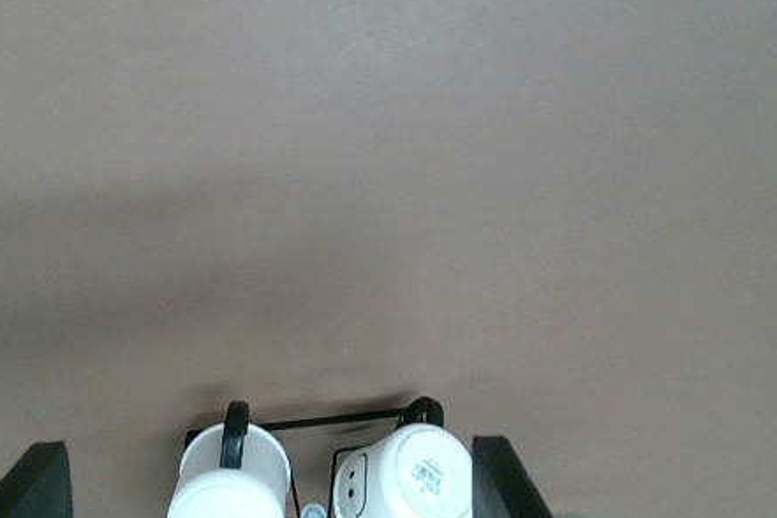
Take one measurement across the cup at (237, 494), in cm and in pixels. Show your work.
Actual size ≈ 7.9 cm
Edge pixels: (180, 479), (284, 506)
Size in the image = √((284 - 180)² + (506 - 479)²) = 107 px
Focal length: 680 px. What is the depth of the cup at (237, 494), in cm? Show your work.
Distance from the camera = focal length · actual size / size in the image = 680 · 7.9 / 107 = 50.2 cm
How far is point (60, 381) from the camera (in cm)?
62.2
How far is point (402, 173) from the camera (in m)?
0.607
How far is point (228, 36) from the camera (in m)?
0.582
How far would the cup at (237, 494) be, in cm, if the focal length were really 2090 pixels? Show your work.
Distance from the camera = focal length · actual size / size in the image = 2090 · 7.9 / 107 = 154.3 cm
